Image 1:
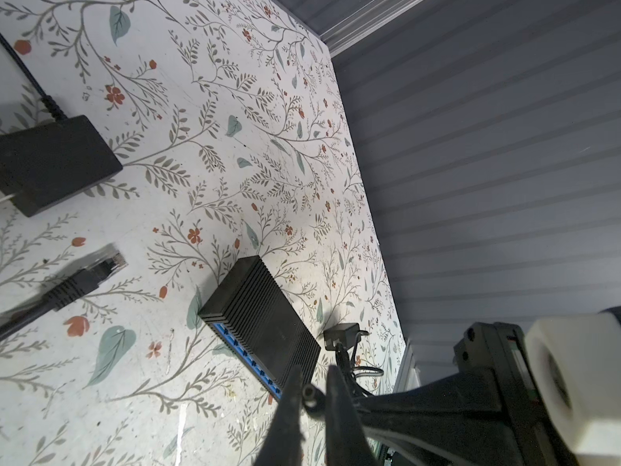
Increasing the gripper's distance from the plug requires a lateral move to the right.
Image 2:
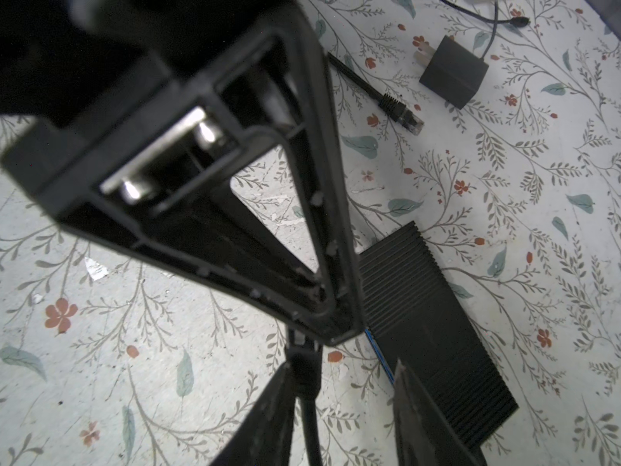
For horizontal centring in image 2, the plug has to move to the left.
